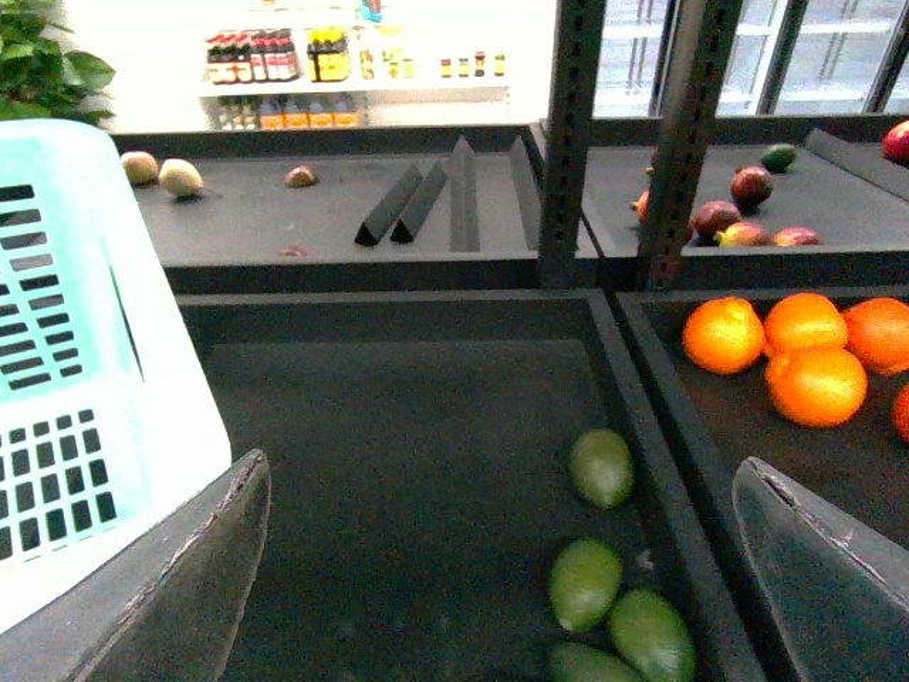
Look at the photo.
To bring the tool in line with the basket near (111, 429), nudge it left.
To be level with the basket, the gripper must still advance 24cm.
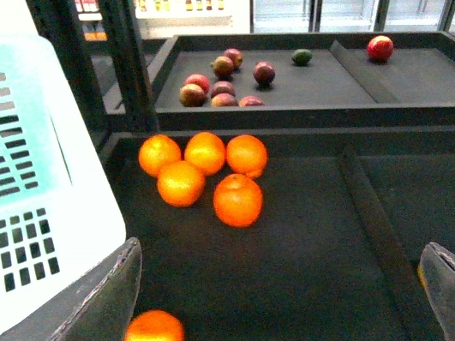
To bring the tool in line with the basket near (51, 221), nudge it left.
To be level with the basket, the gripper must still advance 25cm.
